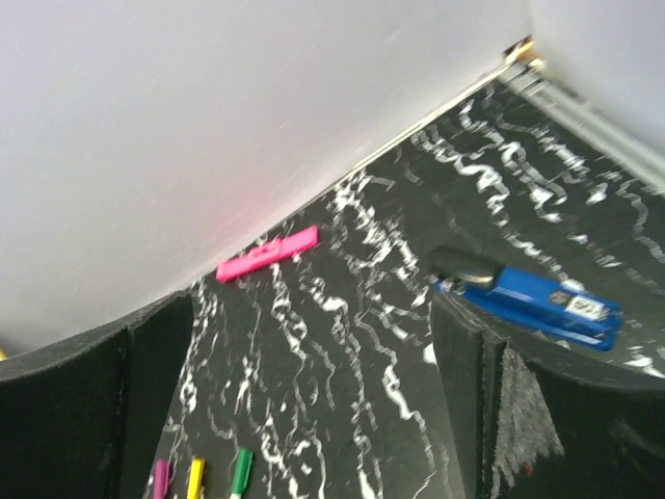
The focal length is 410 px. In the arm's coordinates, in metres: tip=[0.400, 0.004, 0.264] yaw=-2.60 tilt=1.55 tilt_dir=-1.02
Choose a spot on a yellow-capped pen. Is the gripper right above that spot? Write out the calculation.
Yellow-capped pen: at (200, 463)
Where the gripper would land: (481, 442)
Error right in the image ≈ -0.290 m
Error up in the image ≈ 0.016 m (measured parallel to the ground, though from here the point appears below the landing spot)
Image right, in the arm's axes = (cos(yaw), sin(yaw)) = (cos(-2.60), sin(-2.60)) = (-0.857, -0.516)
Image up, in the arm's axes = (-sin(yaw), cos(yaw)) = (0.516, -0.857)
Move = error right * image right + error up * image up = -0.290 * (-0.857, -0.516) + 0.016 * (0.516, -0.857) = (0.257, 0.136) m
New position = tip + move = (0.400, 0.004) + (0.257, 0.136) = (0.657, 0.140) m
Distance to move = sqrt(0.257^2 + 0.136^2) = 0.291 m
Lined up (within 0.02 m)? 0.291 >= 0.02, so no
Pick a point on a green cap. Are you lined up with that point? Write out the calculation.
Green cap: at (243, 463)
Where the gripper would land: (481, 442)
Error right in the image ≈ -0.232 m
Error up in the image ≈ 0.010 m (measured parallel to the ground, though from here the point appears below the landing spot)
Image right, in the arm's axes = (cos(yaw), sin(yaw)) = (cos(-2.60), sin(-2.60)) = (-0.857, -0.516)
Image up, in the arm's axes = (-sin(yaw), cos(yaw)) = (0.516, -0.857)
Move = error right * image right + error up * image up = -0.232 * (-0.857, -0.516) + 0.010 * (0.516, -0.857) = (0.204, 0.111) m
New position = tip + move = (0.400, 0.004) + (0.204, 0.111) = (0.604, 0.115) m
Distance to move = sqrt(0.204^2 + 0.111^2) = 0.232 m
Lined up (within 0.02 m)? 0.232 >= 0.02, so no
